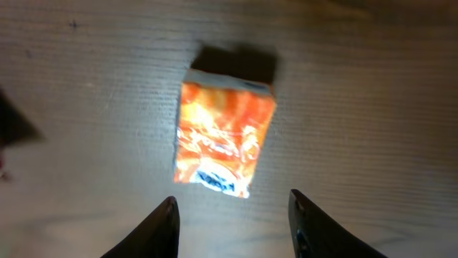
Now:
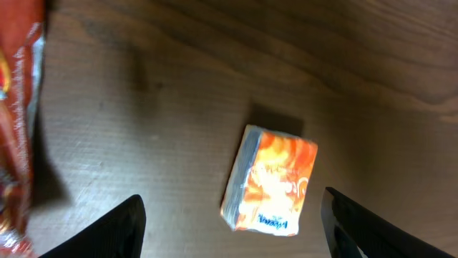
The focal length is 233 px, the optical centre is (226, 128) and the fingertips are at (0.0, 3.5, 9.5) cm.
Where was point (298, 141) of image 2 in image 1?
[242, 94]
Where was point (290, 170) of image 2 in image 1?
[227, 131]
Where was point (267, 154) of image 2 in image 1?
[193, 110]
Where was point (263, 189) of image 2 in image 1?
[199, 148]
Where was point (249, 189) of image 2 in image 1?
[184, 146]
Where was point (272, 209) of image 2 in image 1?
[213, 169]
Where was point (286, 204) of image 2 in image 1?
[229, 167]
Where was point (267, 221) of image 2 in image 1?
[210, 180]
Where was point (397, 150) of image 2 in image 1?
out of view
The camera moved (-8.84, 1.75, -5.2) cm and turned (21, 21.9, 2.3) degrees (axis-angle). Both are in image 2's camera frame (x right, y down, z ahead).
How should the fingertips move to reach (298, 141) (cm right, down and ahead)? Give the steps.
Same point in image 1: (242, 94)
Lens distortion: small
With the camera's turn undone = (242, 94) rotated by (-21, -21.9, -2.3) degrees = (149, 183)
Parallax in x = 149 - 298 = -149 px
Pixels from centre = 149 - 226 = -77 px
Depth = (focal length · move right - pixels from centre · move ahead) / parallax = (233 · (-8.84) - (-77) · (-5.2)) / (-149) = (-2059.72 - 400.4) / (-149) = -2460.12 / (-149) = 16.5 cm
Right of the camera = (x - centre x) · depth / focal length = (298 - 226) · 16.5 / 233 = 5.1 cm
Down from the camera = (y - centre y) · depth / focal length = (141 - 128) · 16.5 / 233 = 0.9 cm
From the fingertips = (right, down, depth) - fingertips = (5.1, 0.9, 16.5) - (0.0, 3.5, 9.5) = (5.1, -2.6, 7.0) cm
Between the fingers? no
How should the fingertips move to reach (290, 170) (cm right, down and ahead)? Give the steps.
Same point in image 1: (227, 131)
Lens distortion: small
With the camera's turn undone = (227, 131) rotated by (-21, -21.9, -2.3) degrees = (131, 228)
Parallax in x = 131 - 290 = -159 px
Pixels from centre = 131 - 226 = -95 px
Depth = (focal length · move right - pixels from centre · move ahead) / parallax = (233 · (-8.84) - (-95) · (-5.2)) / (-159) = (-2059.72 - 494) / (-159) = -2553.72 / (-159) = 16.1 cm
Right of the camera = (x - centre x) · depth / focal length = (290 - 226) · 16.1 / 233 = 4.4 cm
Down from the camera = (y - centre y) · depth / focal length = (170 - 128) · 16.1 / 233 = 2.9 cm
From the fingertips = (right, down, depth) - fingertips = (4.4, 2.9, 16.1) - (0.0, 3.5, 9.5) = (4.4, -0.6, 6.6) cm
Between the fingers? no
